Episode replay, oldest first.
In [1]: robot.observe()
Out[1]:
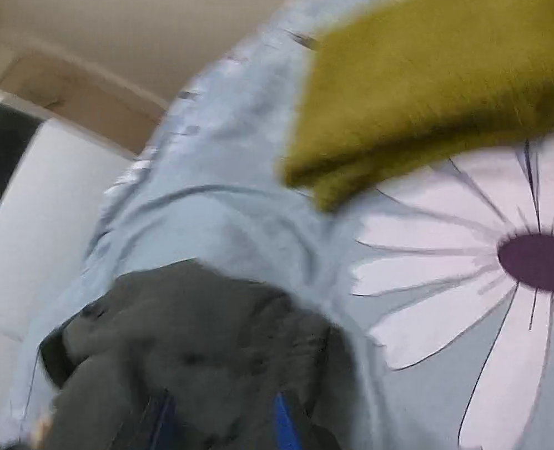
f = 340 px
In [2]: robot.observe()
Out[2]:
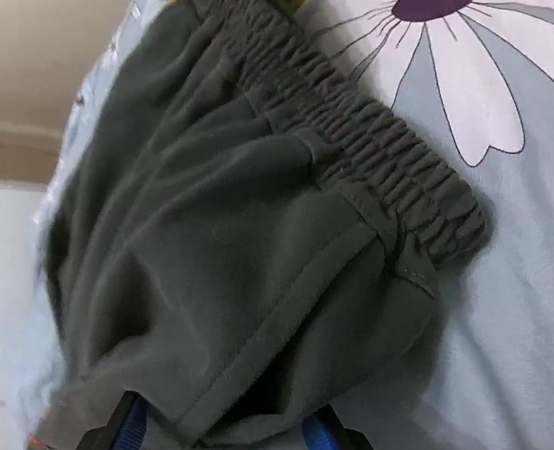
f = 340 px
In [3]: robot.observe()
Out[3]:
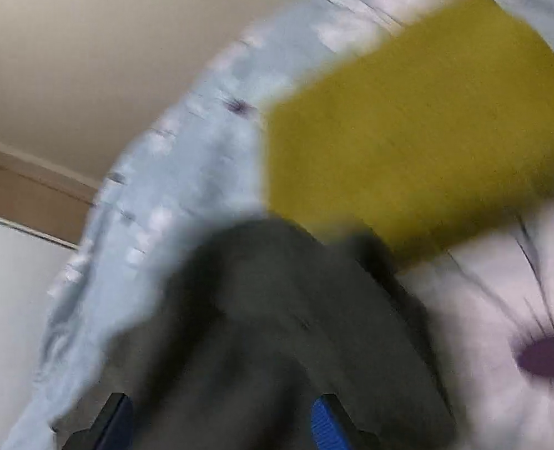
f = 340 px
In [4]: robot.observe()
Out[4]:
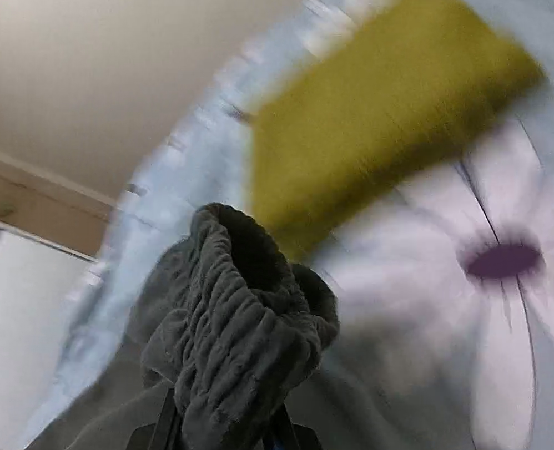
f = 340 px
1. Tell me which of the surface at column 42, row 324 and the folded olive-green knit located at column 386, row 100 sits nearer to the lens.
folded olive-green knit located at column 386, row 100
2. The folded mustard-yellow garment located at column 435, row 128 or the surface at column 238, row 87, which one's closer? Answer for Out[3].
folded mustard-yellow garment located at column 435, row 128
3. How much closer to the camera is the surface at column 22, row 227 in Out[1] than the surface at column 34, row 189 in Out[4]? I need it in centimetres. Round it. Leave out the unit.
140
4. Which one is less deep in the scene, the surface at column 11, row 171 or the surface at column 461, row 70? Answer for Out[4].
surface at column 461, row 70
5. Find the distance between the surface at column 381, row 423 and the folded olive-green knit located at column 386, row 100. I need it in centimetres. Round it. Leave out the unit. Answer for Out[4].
18
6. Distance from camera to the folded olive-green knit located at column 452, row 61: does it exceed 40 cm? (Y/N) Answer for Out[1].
N
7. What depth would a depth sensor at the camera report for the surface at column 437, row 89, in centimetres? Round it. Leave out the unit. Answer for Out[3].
21
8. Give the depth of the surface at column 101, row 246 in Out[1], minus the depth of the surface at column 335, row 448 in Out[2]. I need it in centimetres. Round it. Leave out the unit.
78
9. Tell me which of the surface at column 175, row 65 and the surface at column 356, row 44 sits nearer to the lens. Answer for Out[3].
surface at column 356, row 44
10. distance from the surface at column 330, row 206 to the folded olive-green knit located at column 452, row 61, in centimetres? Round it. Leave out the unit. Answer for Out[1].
14
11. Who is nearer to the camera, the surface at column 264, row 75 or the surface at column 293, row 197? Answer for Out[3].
surface at column 293, row 197
